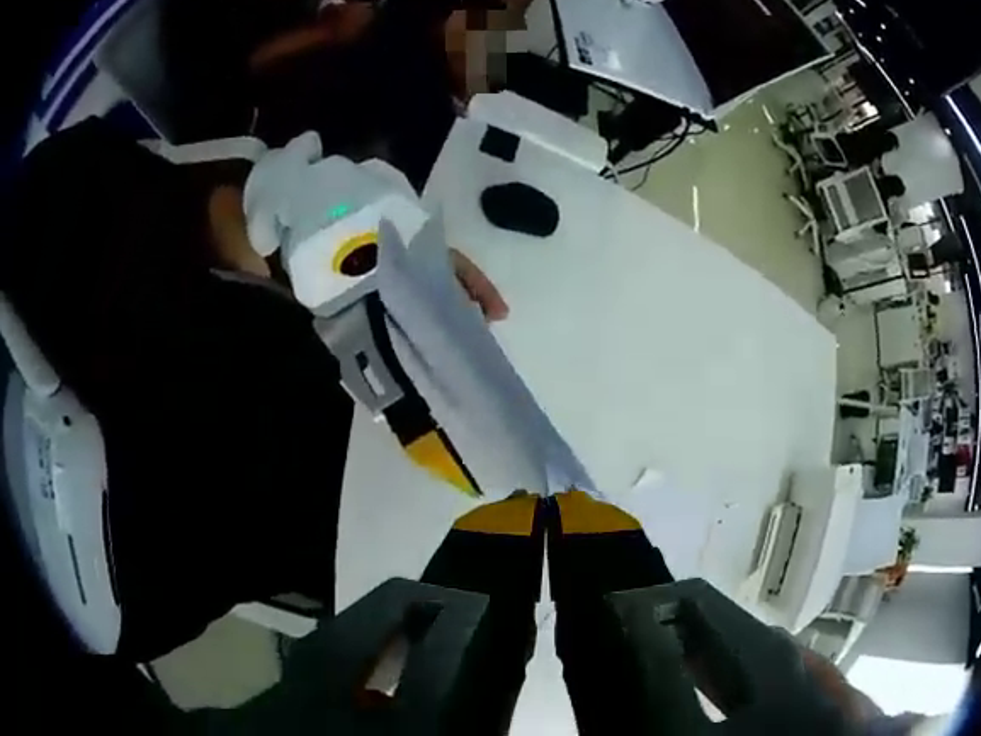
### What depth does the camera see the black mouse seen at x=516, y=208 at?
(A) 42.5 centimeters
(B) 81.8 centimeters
(A)

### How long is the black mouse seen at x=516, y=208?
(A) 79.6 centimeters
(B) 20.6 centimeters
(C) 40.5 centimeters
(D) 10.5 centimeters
(D)

